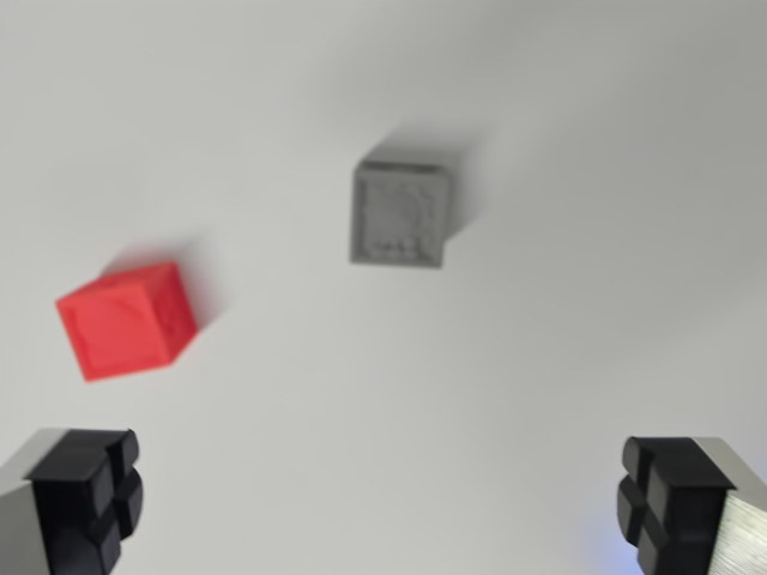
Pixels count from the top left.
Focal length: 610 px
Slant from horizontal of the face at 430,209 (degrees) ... 4 deg
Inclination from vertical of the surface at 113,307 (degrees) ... 89 deg
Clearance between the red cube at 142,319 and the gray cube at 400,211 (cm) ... 12.0 centimetres
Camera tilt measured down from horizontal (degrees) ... 73 deg
